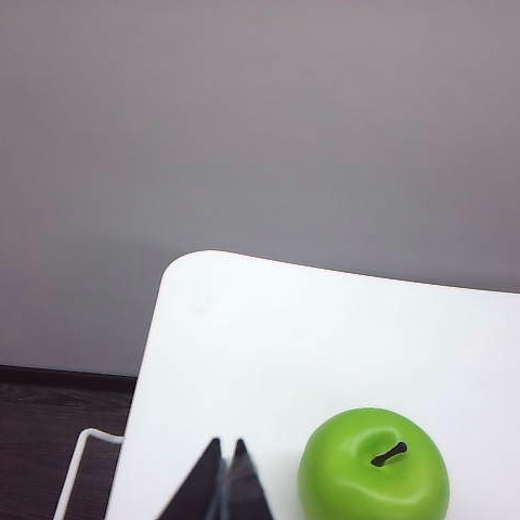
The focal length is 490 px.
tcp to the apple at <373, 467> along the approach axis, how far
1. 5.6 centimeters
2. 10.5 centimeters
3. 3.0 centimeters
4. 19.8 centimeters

2

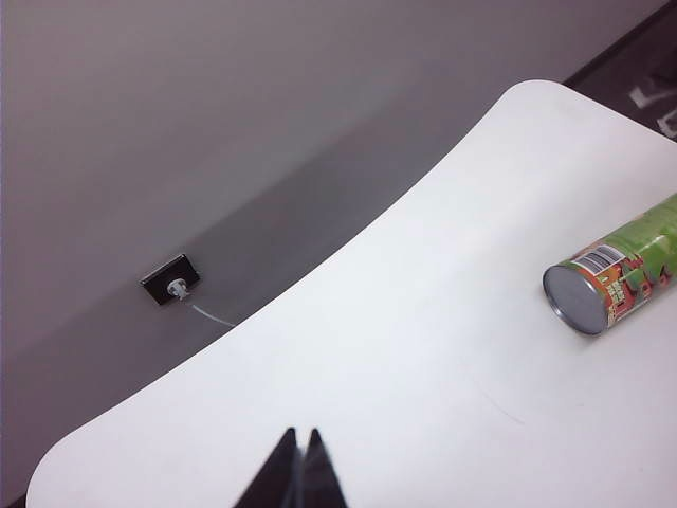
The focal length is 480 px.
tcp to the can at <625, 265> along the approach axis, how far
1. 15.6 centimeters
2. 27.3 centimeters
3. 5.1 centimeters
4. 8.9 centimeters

2

